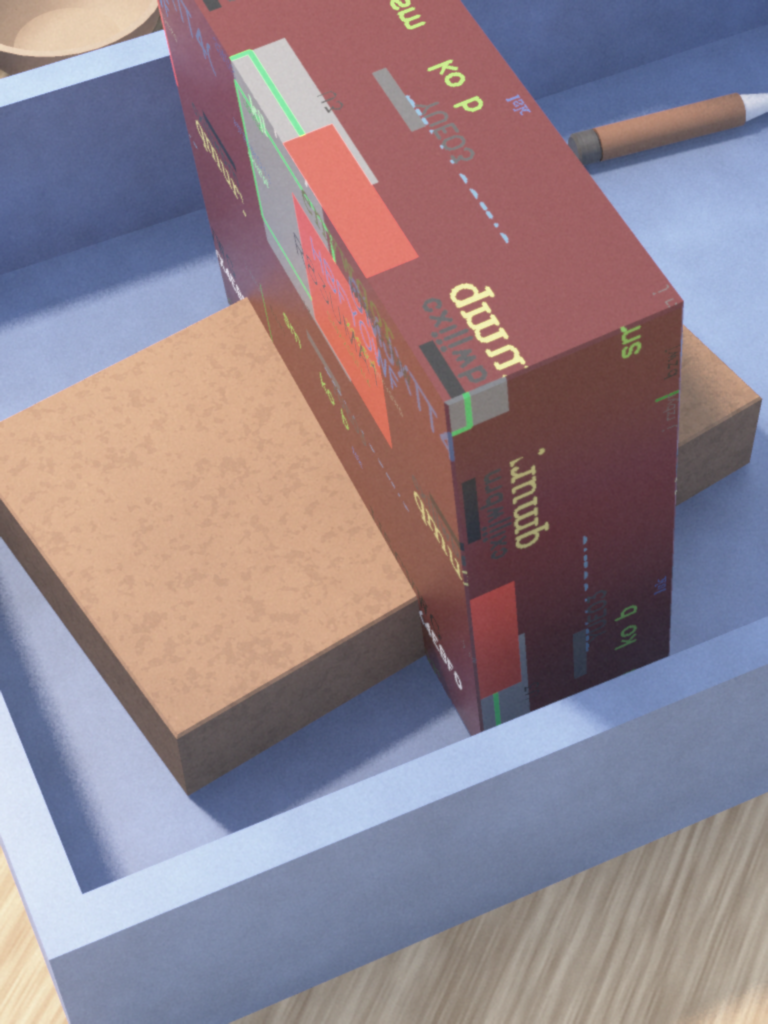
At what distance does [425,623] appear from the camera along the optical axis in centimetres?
59.2

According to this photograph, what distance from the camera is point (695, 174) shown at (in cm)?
73.7

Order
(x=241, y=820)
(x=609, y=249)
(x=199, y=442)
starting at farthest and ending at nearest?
(x=199, y=442) → (x=241, y=820) → (x=609, y=249)

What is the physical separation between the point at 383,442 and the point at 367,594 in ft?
0.207

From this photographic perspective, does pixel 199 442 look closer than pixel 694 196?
Yes

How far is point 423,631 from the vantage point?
0.601m

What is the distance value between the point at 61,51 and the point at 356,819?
0.357m

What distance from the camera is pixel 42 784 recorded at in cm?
59.0

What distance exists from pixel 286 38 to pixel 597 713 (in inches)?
7.51

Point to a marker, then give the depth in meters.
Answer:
(666, 127), 0.737 meters

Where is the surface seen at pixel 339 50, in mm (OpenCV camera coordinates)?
(-11, -118, 525)

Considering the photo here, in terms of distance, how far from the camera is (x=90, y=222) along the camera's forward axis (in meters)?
0.713

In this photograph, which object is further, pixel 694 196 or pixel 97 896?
pixel 694 196

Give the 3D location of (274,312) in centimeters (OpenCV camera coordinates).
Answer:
(-3.3, -6.0, 62.1)

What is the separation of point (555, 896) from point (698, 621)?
101 millimetres

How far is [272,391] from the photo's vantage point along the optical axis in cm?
63.5

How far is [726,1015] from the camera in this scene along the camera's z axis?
548 millimetres

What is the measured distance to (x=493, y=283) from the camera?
0.475 m
